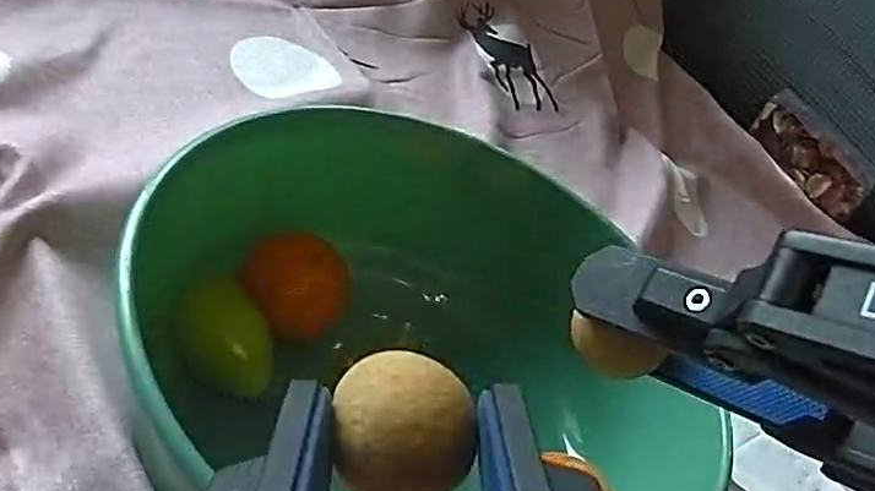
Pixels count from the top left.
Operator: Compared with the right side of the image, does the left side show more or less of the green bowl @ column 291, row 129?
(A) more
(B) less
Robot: (A)
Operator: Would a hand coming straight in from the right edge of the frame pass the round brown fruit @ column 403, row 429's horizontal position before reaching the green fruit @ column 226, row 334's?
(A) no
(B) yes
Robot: (B)
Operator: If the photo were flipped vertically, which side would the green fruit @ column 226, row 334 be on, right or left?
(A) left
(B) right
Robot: (A)
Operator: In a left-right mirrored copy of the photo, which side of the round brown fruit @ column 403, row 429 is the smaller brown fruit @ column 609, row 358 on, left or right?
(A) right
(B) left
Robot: (B)
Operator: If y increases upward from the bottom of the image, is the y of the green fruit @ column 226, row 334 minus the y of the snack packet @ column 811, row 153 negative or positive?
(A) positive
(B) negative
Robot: (B)
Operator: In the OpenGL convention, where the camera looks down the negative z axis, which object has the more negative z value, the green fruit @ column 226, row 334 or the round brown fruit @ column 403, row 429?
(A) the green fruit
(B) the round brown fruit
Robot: (A)
